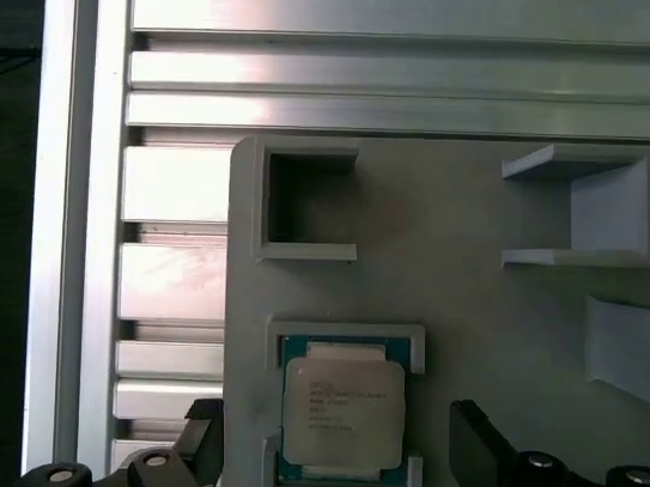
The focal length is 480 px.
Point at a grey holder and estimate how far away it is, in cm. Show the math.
Position in the image: (611, 186)
Edges: (579, 264), (580, 147)
Span in pixels = √((580 − 579)² + (264 − 147)²) = 117 px
Physical span ≈ 3.7 cm
Distance from the camera = focal length × physical span ÷ span in pixels = 480 × 3.7 ÷ 117 = 15.2 cm
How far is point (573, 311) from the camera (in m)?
0.185
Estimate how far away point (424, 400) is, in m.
0.183
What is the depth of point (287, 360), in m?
0.172
